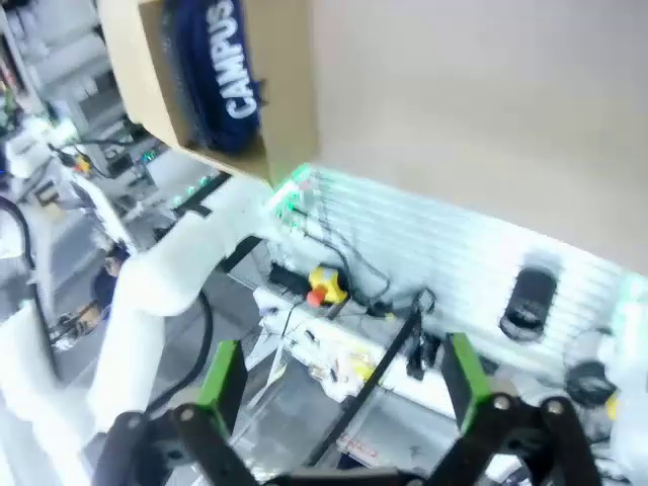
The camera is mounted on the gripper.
Query: Please estimate how far pixel <411, 66> lies from pixel <409, 252>.
Options: 94 centimeters | 203 centimeters | 44 centimeters | 20 centimeters
Result: 44 centimeters
Query: What's the z-distance of pixel <289, 301> from the camera?
Options: 11 centimeters | 23 centimeters | 97 centimeters | 47 centimeters
Result: 97 centimeters
Query: Looking at this photo, what's the depth of pixel <134, 214>?
Options: 211 centimeters | 319 centimeters
Result: 211 centimeters
Query: For this image, determine the depth of pixel <582, 450>.
Options: 7 centimeters | 60 centimeters | 30 centimeters | 15 centimeters
Result: 7 centimeters
